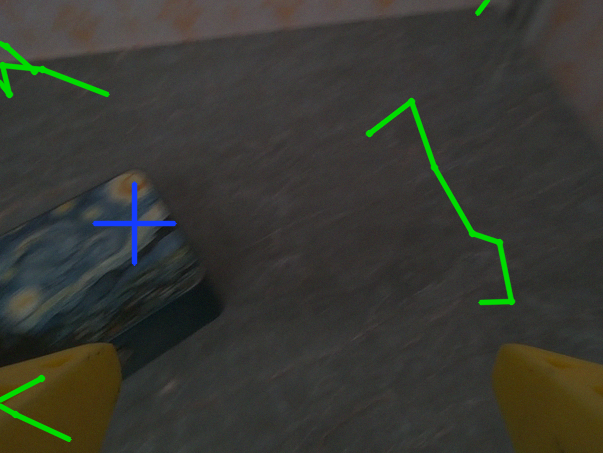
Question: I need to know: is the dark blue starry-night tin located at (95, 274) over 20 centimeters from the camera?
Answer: yes

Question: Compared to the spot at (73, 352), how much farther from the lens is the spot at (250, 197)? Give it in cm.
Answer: roughly 29.5 centimeters

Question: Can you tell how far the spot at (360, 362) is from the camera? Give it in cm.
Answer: roughly 29.3 centimeters

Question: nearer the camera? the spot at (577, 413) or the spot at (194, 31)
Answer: the spot at (577, 413)

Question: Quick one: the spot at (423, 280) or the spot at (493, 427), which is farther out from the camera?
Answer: the spot at (423, 280)

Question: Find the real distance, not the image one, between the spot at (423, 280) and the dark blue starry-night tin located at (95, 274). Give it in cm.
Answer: roughly 26.2 centimeters

